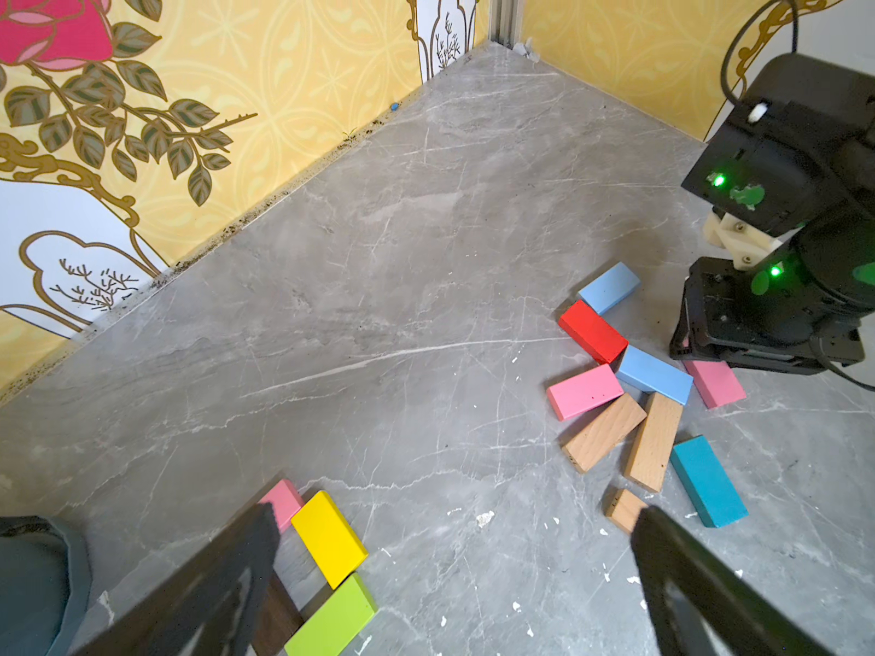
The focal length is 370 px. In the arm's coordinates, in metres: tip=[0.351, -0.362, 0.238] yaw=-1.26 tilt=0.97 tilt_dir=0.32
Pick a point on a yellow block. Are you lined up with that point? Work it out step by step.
Yellow block: at (326, 536)
Where the gripper would land if lowered vertically: (455, 527)
Gap right in the picture ≈ -0.100 m
Gap up in the picture ≈ -0.006 m
Picture right, in the arm's axes = (cos(yaw), sin(yaw)) = (cos(-1.26), sin(-1.26)) = (0.306, -0.952)
Picture up, in the arm's axes = (-sin(yaw), cos(yaw)) = (0.952, 0.306)
Move = gap right × picture right + gap up × picture up = -0.100 × (0.306, -0.952) + (-0.006) × (0.952, 0.306) = (-0.036, 0.093) m
Target = tip + move = (0.351, -0.362) + (-0.036, 0.093) = (0.315, -0.269) m
Length of the move = √((-0.036)² + 0.093²) = 0.100 m
Lined up (within 0.02 m)? 0.100 ≥ 0.02, so no
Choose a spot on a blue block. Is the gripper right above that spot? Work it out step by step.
Blue block: at (653, 375)
Where the gripper would land if lowered vertically: (455, 527)
Gap right in the picture ≈ 0.179 m
Gap up in the picture ≈ 0.110 m
Picture right, in the arm's axes = (cos(yaw), sin(yaw)) = (cos(-1.26), sin(-1.26)) = (0.306, -0.952)
Picture up, in the arm's axes = (-sin(yaw), cos(yaw)) = (0.952, 0.306)
Move = gap right × picture right + gap up × picture up = 0.179 × (0.306, -0.952) + 0.110 × (0.952, 0.306) = (0.159, -0.137) m
Target = tip + move = (0.351, -0.362) + (0.159, -0.137) = (0.510, -0.499) m
Length of the move = √(0.159² + (-0.137)²) = 0.210 m
Lined up (within 0.02 m)? 0.210 ≥ 0.02, so no
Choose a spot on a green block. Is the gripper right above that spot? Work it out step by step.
Green block: at (334, 619)
Where the gripper would land if lowered vertically: (455, 527)
Gap right in the picture ≈ -0.088 m
Gap up in the picture ≈ -0.055 m
Picture right, in the arm's axes = (cos(yaw), sin(yaw)) = (cos(-1.26), sin(-1.26)) = (0.306, -0.952)
Picture up, in the arm's axes = (-sin(yaw), cos(yaw)) = (0.952, 0.306)
Move = gap right × picture right + gap up × picture up = -0.088 × (0.306, -0.952) + (-0.055) × (0.952, 0.306) = (-0.079, 0.067) m
Target = tip + move = (0.351, -0.362) + (-0.079, 0.067) = (0.272, -0.295) m
Length of the move = √((-0.079)² + 0.067²) = 0.104 m
Lined up (within 0.02 m)? 0.104 ≥ 0.02, so no
